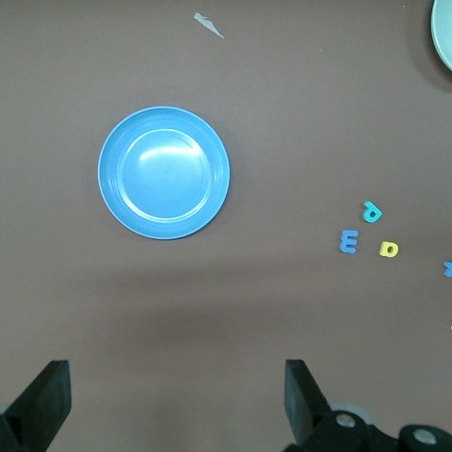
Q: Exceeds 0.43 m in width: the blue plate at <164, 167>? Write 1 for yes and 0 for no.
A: 0
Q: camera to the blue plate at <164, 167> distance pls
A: 56.1 cm
